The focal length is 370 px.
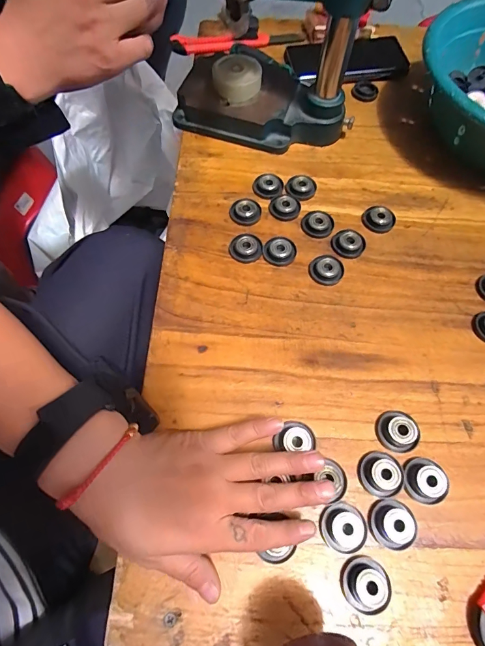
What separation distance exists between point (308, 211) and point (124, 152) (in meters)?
0.450

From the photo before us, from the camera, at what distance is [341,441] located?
29.8cm

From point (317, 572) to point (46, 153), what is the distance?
88.4cm

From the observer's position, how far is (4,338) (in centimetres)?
23.6

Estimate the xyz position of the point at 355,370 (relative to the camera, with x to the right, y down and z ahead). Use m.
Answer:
(0.099, 0.042, 0.323)

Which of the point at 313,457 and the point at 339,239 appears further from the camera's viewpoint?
the point at 339,239

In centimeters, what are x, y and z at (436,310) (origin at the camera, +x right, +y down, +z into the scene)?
(18.5, -1.2, 35.0)

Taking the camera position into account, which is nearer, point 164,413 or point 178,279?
point 164,413

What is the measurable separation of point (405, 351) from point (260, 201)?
21.2 centimetres

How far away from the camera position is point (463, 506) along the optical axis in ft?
0.921

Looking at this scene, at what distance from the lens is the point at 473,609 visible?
0.253m

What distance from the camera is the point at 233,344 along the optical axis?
33.0cm

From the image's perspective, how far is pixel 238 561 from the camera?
0.264m

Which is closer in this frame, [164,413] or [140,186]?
[164,413]

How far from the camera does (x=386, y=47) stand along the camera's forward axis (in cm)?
50.2

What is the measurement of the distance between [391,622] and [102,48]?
19.79 inches

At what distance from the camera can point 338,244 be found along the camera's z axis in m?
0.372

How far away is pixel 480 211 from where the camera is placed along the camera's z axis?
1.323 ft

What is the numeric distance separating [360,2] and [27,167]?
685 millimetres

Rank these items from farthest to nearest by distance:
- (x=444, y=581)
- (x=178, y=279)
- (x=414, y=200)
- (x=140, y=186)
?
(x=140, y=186)
(x=414, y=200)
(x=178, y=279)
(x=444, y=581)

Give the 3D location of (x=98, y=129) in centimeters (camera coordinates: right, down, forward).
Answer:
(-25.1, -33.8, 64.0)

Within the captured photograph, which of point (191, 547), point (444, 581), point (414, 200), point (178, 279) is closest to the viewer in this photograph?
point (191, 547)

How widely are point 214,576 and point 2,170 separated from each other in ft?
2.482
